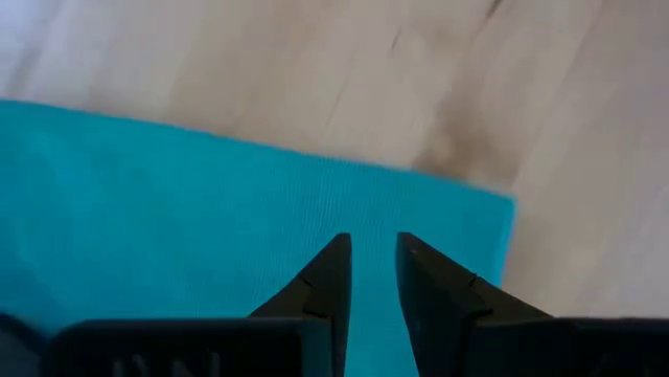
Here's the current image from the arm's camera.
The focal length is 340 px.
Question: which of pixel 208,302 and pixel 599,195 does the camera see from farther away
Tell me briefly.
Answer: Pixel 208,302 is deeper.

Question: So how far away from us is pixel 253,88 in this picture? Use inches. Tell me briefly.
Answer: Around 7.4 inches.

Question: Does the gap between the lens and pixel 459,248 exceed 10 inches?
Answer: No

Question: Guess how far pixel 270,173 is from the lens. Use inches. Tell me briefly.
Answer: The depth is 7.2 inches.

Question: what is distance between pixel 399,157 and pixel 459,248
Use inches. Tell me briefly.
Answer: Roughly 2.1 inches in a straight line.

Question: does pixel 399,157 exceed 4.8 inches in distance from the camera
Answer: Yes

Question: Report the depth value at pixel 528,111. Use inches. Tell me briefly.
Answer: Maybe 6.5 inches.

